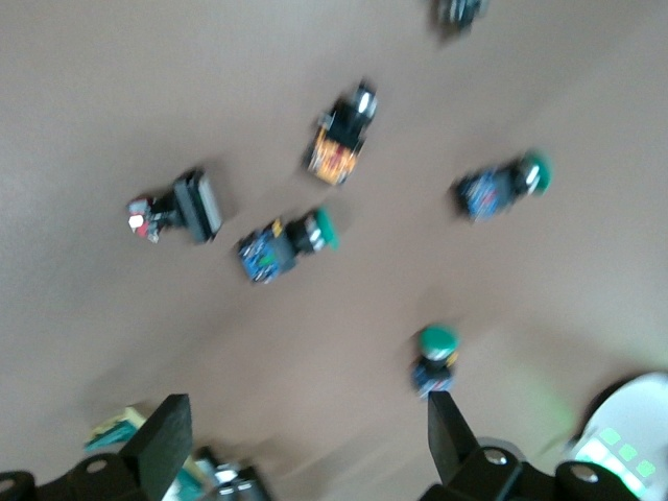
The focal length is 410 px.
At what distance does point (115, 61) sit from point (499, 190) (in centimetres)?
31.2

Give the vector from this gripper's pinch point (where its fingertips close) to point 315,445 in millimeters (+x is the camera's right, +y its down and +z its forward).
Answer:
(-13, 161, 297)

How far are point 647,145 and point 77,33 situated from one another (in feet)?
1.666

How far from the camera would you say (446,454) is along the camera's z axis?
0.401ft

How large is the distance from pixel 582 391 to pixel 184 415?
0.577m

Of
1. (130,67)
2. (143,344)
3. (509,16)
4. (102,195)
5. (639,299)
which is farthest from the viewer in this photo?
(639,299)

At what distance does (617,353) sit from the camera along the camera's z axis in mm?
532

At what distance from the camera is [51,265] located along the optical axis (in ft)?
1.020

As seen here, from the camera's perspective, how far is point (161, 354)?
14.37 inches

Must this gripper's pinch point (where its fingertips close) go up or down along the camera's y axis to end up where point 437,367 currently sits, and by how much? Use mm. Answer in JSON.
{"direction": "down", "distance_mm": 64}

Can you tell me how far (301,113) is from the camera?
312mm

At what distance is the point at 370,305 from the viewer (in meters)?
0.401

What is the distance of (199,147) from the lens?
304 mm

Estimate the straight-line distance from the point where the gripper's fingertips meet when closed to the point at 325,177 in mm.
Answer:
190

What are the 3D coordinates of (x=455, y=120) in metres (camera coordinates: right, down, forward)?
(0.102, -0.113, 0.346)

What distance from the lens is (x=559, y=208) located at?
41.2cm

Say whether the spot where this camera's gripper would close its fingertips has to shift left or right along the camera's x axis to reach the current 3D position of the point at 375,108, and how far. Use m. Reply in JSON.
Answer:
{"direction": "right", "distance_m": 0.040}

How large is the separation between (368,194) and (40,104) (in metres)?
0.247

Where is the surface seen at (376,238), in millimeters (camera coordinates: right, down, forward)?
(36, -13, 372)

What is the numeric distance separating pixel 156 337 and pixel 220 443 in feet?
0.485

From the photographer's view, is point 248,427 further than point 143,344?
Yes

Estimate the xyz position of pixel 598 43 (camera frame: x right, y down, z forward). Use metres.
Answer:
(0.229, -0.183, 0.350)

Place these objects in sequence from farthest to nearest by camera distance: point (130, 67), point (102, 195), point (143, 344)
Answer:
point (143, 344) → point (102, 195) → point (130, 67)

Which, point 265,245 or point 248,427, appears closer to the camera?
point 265,245

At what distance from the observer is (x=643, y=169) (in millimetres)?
419

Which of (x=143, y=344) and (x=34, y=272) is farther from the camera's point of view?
(x=143, y=344)

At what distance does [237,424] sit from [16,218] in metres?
0.274
